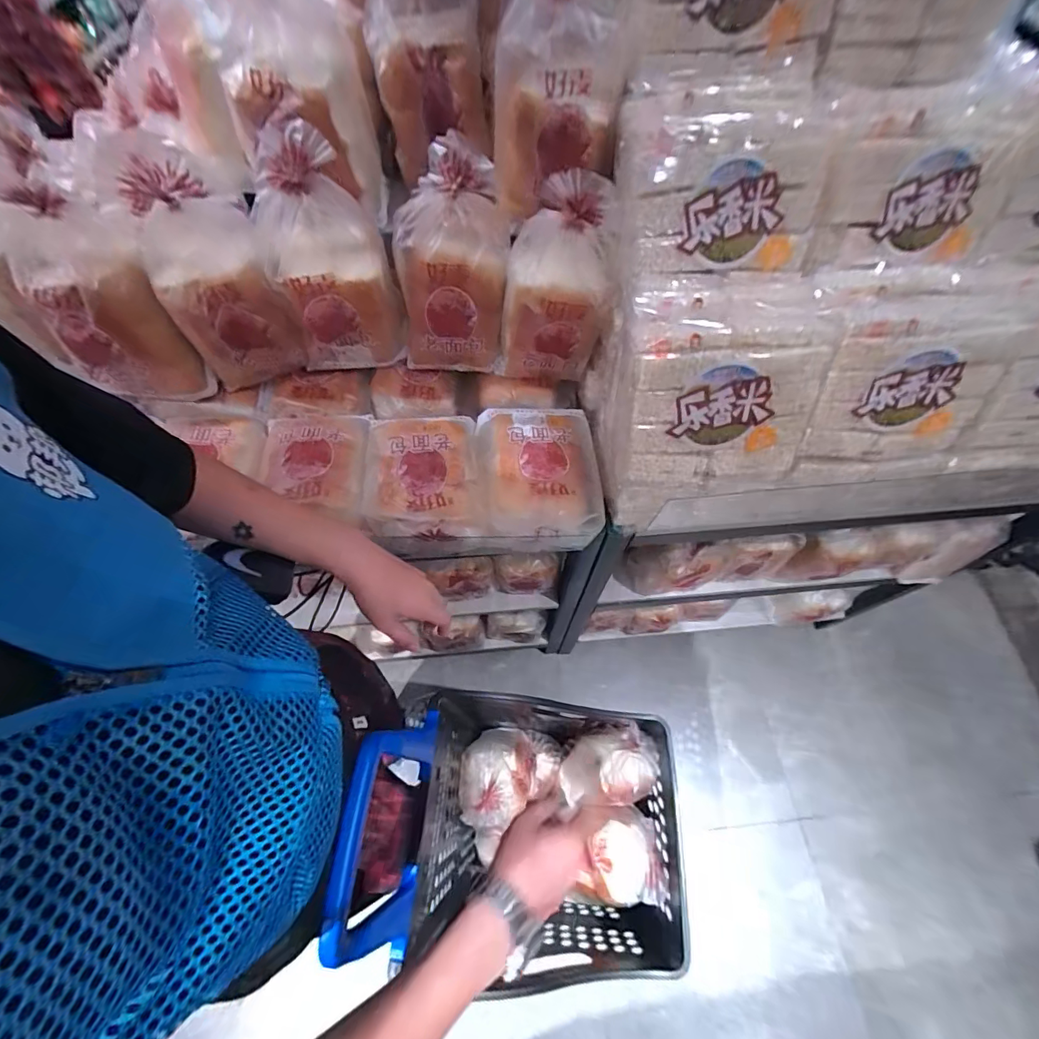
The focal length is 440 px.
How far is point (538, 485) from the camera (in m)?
0.583
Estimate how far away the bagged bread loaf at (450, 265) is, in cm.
59.0
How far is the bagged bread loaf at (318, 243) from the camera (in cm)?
56.1
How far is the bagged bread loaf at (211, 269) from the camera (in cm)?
54.0
